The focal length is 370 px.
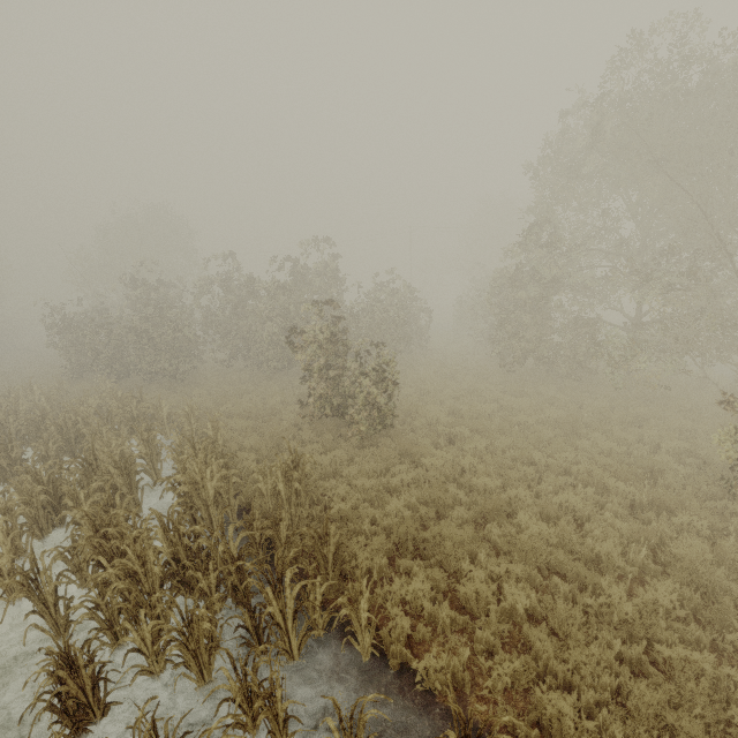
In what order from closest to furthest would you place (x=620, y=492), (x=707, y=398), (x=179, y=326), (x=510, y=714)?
(x=510, y=714)
(x=620, y=492)
(x=707, y=398)
(x=179, y=326)

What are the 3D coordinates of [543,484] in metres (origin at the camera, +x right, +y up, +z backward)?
(4.02, -2.67, -8.49)

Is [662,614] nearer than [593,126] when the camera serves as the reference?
Yes

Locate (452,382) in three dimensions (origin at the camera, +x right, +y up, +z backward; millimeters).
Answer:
(4021, -638, -17750)

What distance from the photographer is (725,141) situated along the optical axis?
429 inches

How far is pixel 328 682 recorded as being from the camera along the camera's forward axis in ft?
16.3

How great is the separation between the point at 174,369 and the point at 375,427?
13.6 m

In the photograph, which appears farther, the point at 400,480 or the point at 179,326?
the point at 179,326

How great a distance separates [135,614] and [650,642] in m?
7.00

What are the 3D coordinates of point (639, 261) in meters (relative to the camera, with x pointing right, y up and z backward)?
(10.42, 4.15, -14.22)

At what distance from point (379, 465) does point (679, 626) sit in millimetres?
6385

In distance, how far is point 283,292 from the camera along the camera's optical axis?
757 inches

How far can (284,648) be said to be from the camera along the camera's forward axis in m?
5.00

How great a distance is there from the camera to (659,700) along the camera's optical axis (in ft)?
13.0

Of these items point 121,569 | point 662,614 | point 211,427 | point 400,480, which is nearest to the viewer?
point 662,614

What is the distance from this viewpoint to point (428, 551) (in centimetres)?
690

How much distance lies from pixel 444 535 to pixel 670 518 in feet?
15.7

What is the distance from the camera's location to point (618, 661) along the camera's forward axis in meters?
4.53

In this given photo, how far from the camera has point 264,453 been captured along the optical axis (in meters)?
11.0

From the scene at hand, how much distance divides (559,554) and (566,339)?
482 inches

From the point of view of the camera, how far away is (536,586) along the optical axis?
6.18 m

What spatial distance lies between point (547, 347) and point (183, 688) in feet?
55.2
